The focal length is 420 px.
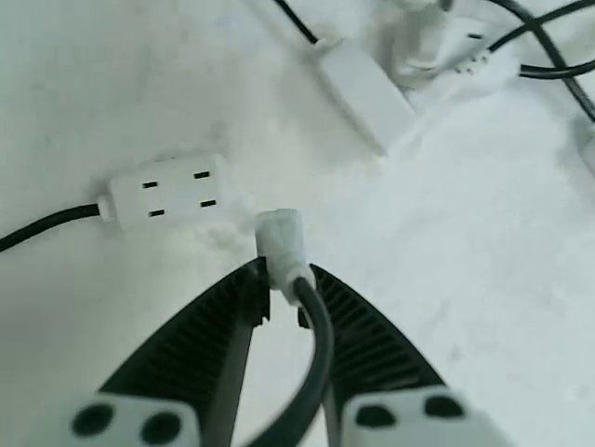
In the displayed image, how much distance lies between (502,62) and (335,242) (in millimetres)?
114

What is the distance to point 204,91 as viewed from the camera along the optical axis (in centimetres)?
19.5

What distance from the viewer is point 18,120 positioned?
7.49 inches

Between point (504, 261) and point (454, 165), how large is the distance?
5.3 centimetres

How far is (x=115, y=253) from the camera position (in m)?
0.195

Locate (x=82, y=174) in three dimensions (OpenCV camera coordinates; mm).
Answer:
(-95, -19, 193)

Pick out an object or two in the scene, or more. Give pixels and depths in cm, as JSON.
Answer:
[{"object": "white plug", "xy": [279, 240], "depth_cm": 13.6}, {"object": "white outlet block", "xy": [167, 191], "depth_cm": 19.5}]

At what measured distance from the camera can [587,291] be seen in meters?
0.211

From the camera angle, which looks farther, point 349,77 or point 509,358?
point 509,358

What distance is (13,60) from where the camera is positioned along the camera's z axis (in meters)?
0.190

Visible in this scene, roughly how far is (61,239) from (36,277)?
21 millimetres

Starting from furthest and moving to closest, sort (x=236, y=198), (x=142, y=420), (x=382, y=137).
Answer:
(x=236, y=198), (x=382, y=137), (x=142, y=420)

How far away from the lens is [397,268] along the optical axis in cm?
20.3

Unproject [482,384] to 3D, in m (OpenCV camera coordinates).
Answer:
(0.093, 0.081, 0.207)

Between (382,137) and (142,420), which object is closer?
(142,420)

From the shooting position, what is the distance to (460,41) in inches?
7.58

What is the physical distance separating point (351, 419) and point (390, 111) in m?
0.131

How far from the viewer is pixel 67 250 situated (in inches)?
7.61
